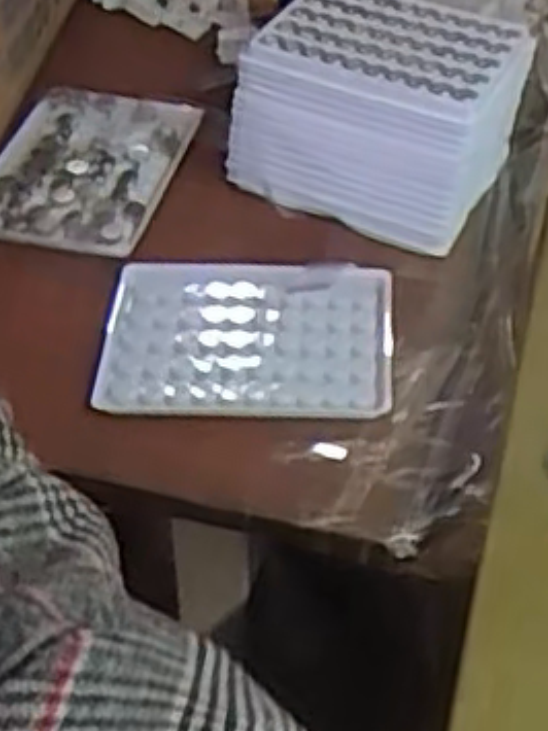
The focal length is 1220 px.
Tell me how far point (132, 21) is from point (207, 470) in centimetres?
36.4

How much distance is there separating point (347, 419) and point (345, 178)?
0.458 feet

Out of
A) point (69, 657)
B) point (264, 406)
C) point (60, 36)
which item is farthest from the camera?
point (60, 36)

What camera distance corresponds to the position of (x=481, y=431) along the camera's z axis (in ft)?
1.738

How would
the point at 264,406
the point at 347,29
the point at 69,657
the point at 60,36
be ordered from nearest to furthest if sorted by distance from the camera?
the point at 69,657
the point at 264,406
the point at 347,29
the point at 60,36

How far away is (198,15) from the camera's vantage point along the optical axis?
2.498 ft

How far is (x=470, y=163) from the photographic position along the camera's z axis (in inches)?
22.58

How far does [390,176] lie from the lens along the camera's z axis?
597 mm

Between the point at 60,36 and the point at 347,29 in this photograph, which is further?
the point at 60,36

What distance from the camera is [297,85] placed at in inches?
23.40

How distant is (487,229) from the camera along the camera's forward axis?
0.615 metres

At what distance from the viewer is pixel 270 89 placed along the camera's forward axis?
604 millimetres

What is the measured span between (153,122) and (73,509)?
1.162ft

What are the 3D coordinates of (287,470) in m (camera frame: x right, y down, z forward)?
(0.006, 0.044, 0.526)

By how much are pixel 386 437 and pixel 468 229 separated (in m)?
0.141

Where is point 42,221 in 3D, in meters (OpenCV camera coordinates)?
(-0.116, -0.073, 0.626)

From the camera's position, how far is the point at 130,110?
2.269 ft

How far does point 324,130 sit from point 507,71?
98 mm

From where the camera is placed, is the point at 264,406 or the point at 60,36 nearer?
the point at 264,406

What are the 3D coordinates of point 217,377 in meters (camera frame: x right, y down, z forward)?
(-0.025, 0.005, 0.555)

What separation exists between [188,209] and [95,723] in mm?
411

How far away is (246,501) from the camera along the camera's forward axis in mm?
514
